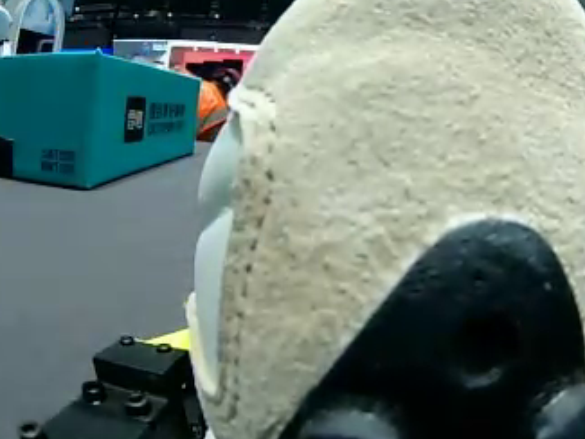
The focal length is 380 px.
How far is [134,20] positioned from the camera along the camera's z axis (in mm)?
5749

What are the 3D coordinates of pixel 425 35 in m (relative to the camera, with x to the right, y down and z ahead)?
(0.019, -0.029, 0.051)

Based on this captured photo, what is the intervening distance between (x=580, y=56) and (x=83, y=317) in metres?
0.197

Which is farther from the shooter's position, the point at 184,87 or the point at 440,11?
the point at 184,87

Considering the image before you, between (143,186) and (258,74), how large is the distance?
0.396 metres

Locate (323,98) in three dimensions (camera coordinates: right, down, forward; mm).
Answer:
(4, -18, 53)

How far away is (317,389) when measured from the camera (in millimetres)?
49

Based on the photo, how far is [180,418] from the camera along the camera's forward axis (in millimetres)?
74

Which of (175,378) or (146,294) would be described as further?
(146,294)

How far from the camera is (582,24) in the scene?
48 millimetres

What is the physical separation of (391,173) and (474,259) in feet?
0.053

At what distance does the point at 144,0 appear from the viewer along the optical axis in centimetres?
562.2

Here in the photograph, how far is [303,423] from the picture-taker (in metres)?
0.048

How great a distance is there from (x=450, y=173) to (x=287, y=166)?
0.023 meters

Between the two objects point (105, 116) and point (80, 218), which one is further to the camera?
point (105, 116)

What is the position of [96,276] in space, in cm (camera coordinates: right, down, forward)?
(-11.3, 3.3, 19.5)

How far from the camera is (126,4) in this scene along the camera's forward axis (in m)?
5.646

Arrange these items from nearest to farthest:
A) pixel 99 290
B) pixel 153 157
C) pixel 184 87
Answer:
pixel 99 290
pixel 153 157
pixel 184 87

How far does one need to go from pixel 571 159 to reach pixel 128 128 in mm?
471

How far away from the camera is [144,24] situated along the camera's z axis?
227.12 inches

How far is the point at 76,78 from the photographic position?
0.332 meters

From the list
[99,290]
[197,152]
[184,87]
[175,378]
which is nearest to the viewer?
[175,378]

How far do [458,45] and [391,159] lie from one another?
0.072ft
